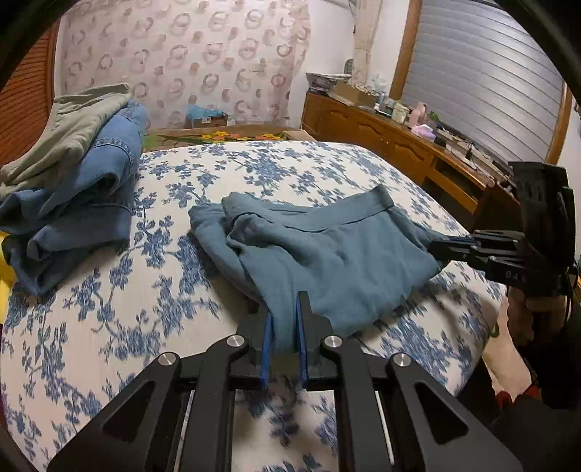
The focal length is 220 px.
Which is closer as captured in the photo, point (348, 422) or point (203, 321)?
point (348, 422)

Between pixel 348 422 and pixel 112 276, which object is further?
pixel 112 276

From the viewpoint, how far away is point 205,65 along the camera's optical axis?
1338mm

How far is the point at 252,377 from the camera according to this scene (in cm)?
6.3

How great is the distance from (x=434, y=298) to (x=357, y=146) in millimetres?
424

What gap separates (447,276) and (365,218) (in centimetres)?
13.8

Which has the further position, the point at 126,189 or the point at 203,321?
the point at 126,189

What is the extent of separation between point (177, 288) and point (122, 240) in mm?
76

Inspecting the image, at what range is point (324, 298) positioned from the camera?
13.6cm

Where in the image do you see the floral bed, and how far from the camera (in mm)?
[108, 326], 119 mm

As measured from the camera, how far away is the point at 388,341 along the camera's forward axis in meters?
0.152

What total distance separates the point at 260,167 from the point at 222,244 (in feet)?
0.644

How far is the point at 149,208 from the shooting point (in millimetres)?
217

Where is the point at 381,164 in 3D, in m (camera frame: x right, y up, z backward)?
(0.212, 0.174, -0.435)

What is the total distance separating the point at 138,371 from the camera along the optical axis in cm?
10.4

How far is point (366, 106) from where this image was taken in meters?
1.548

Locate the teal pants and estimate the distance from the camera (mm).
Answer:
(326,254), 151 mm

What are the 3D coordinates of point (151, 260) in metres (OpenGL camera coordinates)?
(-0.115, -0.014, -0.170)

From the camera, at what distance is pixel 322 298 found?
0.445ft
